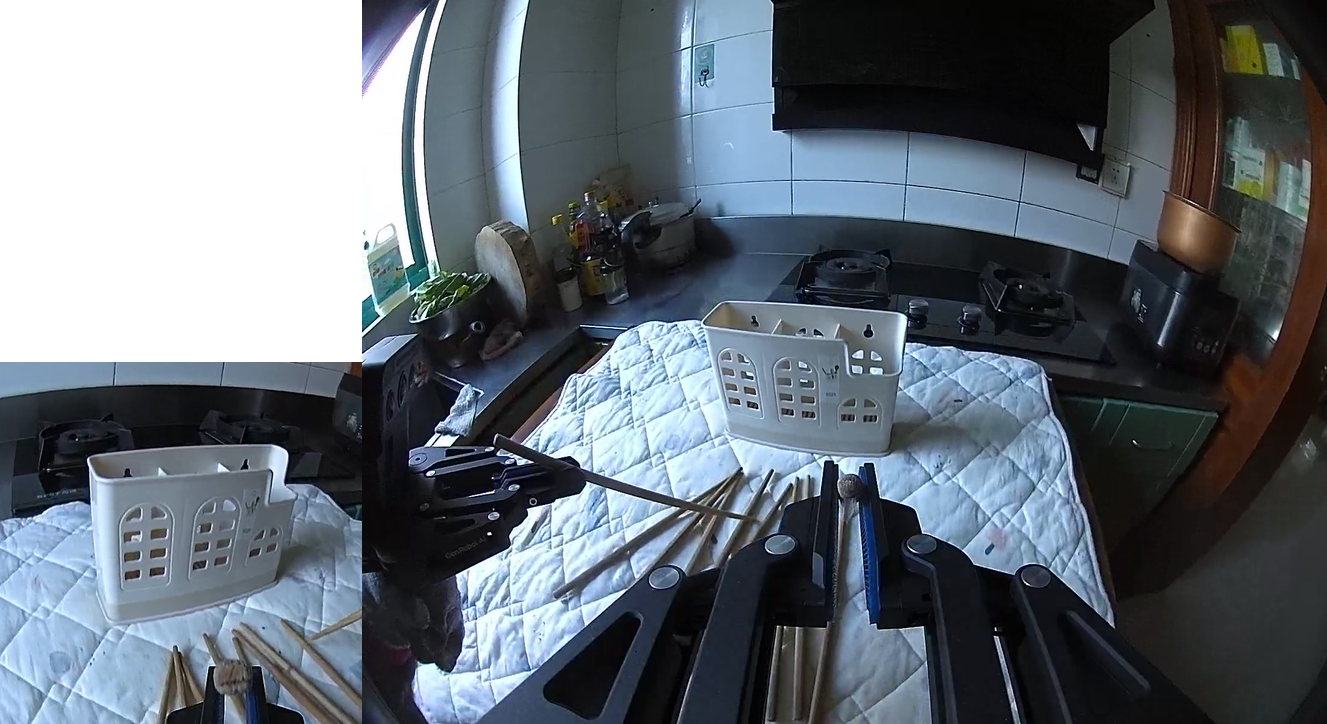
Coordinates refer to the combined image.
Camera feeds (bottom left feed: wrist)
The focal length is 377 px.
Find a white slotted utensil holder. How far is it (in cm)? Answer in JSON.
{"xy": [188, 535], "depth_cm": 31.2}
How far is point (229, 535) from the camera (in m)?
0.336
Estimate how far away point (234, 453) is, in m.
0.358
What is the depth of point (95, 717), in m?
0.254
